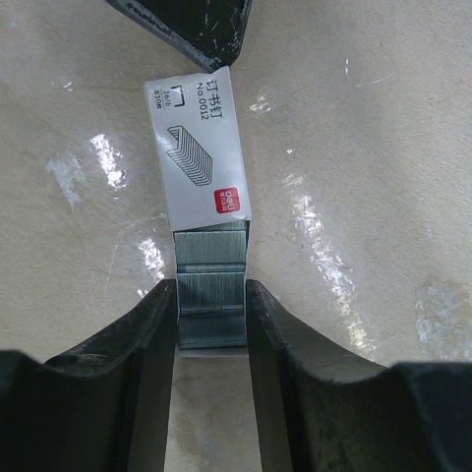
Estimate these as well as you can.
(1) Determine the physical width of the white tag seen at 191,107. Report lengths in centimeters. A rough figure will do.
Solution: Around 3 cm, I'd say.
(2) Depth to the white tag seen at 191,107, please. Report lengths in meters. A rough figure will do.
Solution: Looks like 0.14 m.
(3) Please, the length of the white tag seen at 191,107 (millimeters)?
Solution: It's 53 mm long.
